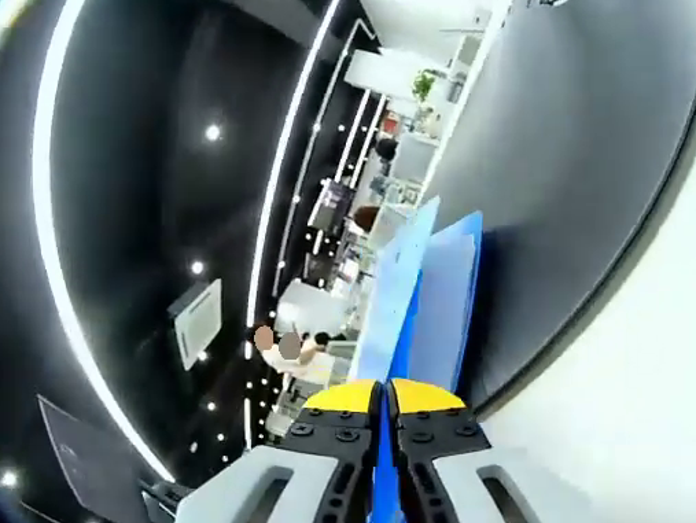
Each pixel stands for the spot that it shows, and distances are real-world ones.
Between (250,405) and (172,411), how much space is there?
1881 millimetres

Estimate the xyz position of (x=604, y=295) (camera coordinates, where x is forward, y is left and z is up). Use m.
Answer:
(0.072, -0.090, -0.013)

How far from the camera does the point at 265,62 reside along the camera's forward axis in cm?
287.3

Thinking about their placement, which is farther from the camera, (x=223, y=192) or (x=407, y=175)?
(x=223, y=192)

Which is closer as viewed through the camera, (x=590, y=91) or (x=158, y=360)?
(x=590, y=91)

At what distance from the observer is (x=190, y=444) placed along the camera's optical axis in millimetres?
3726

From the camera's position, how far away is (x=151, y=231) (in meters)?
2.377

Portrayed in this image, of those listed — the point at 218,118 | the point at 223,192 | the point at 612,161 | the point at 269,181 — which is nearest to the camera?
the point at 612,161

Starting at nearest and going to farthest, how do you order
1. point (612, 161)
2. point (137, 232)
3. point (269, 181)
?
point (612, 161), point (137, 232), point (269, 181)

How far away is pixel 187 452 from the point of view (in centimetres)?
366.0

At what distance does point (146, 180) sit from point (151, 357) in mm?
1996

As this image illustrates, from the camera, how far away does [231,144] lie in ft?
10.086

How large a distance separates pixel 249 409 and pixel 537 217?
19.379 feet

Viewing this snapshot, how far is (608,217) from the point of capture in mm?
72

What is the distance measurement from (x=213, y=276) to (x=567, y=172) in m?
4.033

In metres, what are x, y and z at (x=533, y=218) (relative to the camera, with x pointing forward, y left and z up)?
(0.126, -0.094, 0.021)

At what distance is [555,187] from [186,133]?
10.039 ft

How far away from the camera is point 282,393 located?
16.304ft

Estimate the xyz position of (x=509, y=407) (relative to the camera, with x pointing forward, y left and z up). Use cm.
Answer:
(10.8, -7.3, -6.9)

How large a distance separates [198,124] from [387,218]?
2.147 meters

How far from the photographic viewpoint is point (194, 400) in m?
3.737

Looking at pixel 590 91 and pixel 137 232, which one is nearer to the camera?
pixel 590 91

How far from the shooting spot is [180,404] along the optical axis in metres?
3.399
